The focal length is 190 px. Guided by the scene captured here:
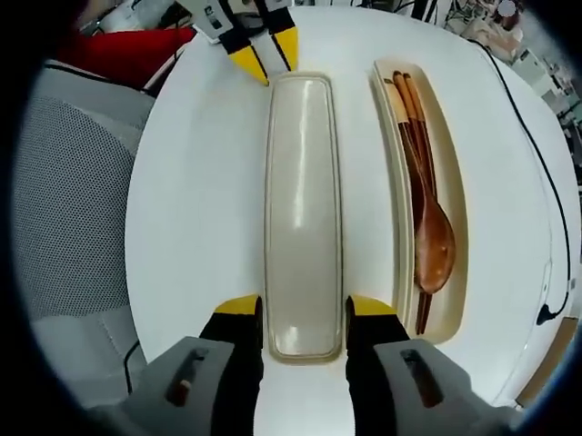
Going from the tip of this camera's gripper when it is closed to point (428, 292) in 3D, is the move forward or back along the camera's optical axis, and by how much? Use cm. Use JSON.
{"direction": "back", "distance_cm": 2.6}

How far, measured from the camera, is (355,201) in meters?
0.128

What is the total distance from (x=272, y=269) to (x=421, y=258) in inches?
3.85

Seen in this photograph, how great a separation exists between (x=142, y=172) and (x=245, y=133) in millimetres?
134

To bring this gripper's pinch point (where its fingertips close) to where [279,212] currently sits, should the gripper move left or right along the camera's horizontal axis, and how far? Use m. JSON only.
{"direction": "left", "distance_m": 0.026}

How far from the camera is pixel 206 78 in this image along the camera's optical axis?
16.7 cm

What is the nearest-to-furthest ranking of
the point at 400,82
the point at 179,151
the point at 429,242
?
1. the point at 429,242
2. the point at 400,82
3. the point at 179,151

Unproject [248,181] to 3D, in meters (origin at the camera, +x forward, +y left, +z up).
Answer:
(0.139, 0.039, 0.023)

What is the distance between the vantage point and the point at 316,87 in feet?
0.465

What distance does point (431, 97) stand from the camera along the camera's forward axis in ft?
0.380

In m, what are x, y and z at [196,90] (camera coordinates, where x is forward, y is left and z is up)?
(0.165, 0.121, 0.141)

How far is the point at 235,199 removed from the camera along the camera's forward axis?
0.454 feet

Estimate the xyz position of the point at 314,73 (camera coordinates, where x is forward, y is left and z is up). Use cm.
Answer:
(14.6, -1.2, 13.0)

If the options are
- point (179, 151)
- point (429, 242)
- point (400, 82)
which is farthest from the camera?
point (179, 151)

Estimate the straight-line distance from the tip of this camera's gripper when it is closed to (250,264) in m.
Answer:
0.051

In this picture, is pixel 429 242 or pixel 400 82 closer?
pixel 429 242

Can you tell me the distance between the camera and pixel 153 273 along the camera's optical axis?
0.452ft

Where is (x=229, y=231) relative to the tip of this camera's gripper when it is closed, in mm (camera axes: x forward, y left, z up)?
(8, 64, 41)

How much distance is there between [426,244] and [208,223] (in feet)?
0.513

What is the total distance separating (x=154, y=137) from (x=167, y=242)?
12.7cm

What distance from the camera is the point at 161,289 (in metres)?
0.135

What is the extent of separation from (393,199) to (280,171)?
82mm

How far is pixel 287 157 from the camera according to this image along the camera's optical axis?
134mm

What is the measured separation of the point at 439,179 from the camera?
114 millimetres

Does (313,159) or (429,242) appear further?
(313,159)

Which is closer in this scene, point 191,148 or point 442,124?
point 442,124
